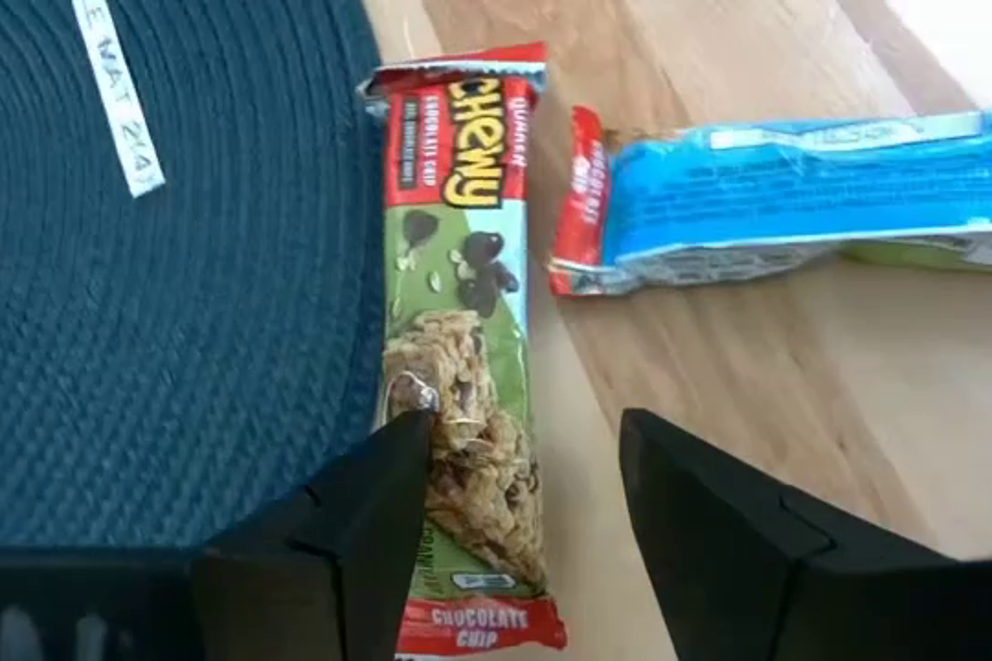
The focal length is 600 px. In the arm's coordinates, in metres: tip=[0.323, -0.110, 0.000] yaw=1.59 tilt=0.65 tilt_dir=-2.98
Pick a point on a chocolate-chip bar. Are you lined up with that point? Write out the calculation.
Chocolate-chip bar: at (460, 349)
Going straight down, the gripper lands at: (527, 439)
Gap right in the image ≈ -0.013 m
Gap up in the image ≈ 0.016 m
Image right, in the arm's axes = (cos(yaw), sin(yaw)) = (cos(1.59), sin(1.59)) = (-0.019, 1.000)
Image up, in the arm's axes = (-sin(yaw), cos(yaw)) = (-1.000, -0.019)
Move = gap right × image right + gap up × image up = -0.013 × (-0.019, 1.000) + 0.016 × (-1.000, -0.019) = (-0.016, -0.013) m
Goal = tip + move = (0.323, -0.110) + (-0.016, -0.013) = (0.307, -0.123) m
Length of the move = √((-0.016)² + (-0.013)²) = 0.021 m
Lined up (within 0.02 m)? 0.021 ≥ 0.02, so no
